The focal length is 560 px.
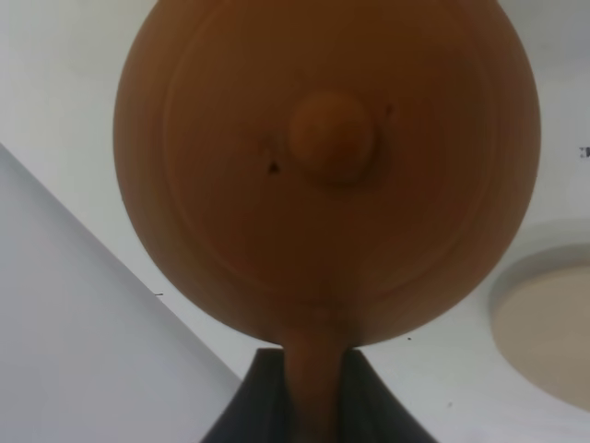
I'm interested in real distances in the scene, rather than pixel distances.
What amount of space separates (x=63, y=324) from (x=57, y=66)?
16.8 centimetres

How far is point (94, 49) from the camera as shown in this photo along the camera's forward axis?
0.247m

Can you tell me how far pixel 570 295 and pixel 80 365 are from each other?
0.288 metres

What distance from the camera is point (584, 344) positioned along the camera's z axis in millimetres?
248

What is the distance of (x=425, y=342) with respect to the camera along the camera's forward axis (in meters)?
0.313

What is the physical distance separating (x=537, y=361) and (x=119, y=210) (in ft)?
0.772

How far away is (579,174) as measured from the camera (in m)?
0.197

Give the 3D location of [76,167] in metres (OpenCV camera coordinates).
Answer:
(-0.118, -0.028, 0.309)

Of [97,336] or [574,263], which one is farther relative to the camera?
[97,336]

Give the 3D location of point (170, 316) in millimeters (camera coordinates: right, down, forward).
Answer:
(-84, 66, 382)

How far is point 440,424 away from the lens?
1.235 ft

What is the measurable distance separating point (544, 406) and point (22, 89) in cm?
32.2

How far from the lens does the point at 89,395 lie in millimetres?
367

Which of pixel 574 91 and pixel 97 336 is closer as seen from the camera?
pixel 574 91

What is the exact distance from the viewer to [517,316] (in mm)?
254

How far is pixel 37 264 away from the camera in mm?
342

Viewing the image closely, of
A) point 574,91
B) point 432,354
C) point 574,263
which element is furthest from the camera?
point 432,354

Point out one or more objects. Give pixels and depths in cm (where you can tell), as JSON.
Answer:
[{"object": "pale trivet", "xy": [548, 332], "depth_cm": 25.2}, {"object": "brown teapot", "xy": [328, 165]}]
